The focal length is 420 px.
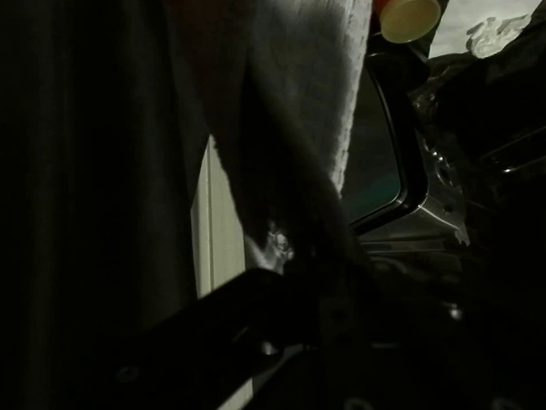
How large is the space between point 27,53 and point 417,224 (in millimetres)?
557

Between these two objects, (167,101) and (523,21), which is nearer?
(167,101)

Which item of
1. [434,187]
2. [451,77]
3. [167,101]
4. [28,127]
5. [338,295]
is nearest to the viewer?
[338,295]

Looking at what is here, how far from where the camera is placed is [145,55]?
506 mm

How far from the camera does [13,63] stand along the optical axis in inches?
17.95

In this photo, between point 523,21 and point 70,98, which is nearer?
point 70,98

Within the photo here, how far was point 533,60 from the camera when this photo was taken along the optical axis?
0.81 metres

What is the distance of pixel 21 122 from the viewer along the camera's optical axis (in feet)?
1.47

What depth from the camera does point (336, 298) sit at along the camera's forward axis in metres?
0.11

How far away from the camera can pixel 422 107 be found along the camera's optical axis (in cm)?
95.6

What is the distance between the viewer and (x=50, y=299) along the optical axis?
0.43 meters

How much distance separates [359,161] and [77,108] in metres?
0.41

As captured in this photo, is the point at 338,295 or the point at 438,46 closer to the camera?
the point at 338,295

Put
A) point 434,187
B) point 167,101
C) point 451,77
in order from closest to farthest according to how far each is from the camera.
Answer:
point 167,101 → point 434,187 → point 451,77

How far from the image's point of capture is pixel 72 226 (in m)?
0.45

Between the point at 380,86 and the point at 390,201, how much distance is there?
0.668ft

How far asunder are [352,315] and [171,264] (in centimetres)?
39.8

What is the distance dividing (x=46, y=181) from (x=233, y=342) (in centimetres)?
42.2

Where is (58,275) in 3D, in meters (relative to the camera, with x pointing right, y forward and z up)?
(-0.230, 0.436, -0.076)

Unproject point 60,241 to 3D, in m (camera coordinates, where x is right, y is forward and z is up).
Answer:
(-0.233, 0.444, -0.040)

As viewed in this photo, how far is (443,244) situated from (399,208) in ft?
0.54

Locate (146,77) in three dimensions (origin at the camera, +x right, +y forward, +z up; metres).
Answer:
(-0.154, 0.501, 0.155)

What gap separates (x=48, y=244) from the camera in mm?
438
